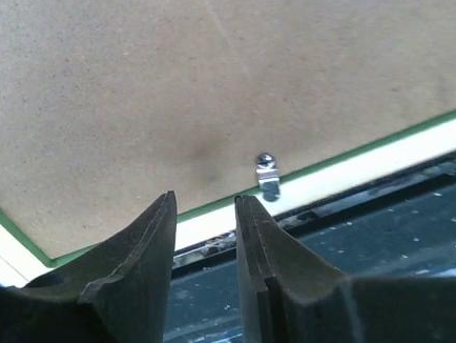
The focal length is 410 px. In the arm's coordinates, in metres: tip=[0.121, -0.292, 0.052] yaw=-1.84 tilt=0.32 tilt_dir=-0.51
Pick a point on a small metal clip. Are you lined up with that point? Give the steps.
Small metal clip: pixel (267, 175)
Going straight down, the gripper lands at: (206, 169)
Offset right in the picture ~ 0.025 m
Offset up in the picture ~ -0.001 m
Picture right, in the arm's axes = (cos(yaw), sin(yaw)) = (cos(-1.84), sin(-1.84)) = (-0.266, -0.964)
Picture up, in the arm's axes = (-sin(yaw), cos(yaw)) = (0.964, -0.266)
Move = offset right * picture right + offset up * picture up = 0.025 * (-0.266, -0.964) + (-0.001) * (0.964, -0.266) = (-0.008, -0.024) m
Goal = tip + move = (0.121, -0.292) + (-0.008, -0.024) = (0.113, -0.316) m
Length of the move = sqrt((-0.008)**2 + (-0.024)**2) = 0.025 m
Lined up (within 0.02 m)? 0.025 >= 0.02, so no
